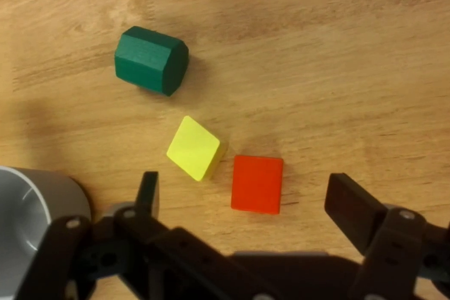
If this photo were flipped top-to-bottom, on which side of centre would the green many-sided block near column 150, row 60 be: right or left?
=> left
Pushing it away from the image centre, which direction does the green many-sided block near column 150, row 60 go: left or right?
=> left
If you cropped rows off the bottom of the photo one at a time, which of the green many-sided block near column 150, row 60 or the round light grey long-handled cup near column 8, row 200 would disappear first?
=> the round light grey long-handled cup
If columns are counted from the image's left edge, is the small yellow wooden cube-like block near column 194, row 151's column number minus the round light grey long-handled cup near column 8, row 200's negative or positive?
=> positive
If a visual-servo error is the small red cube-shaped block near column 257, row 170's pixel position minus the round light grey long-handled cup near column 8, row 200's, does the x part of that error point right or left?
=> right
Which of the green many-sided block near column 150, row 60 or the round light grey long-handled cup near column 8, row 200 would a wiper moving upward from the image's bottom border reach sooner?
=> the round light grey long-handled cup
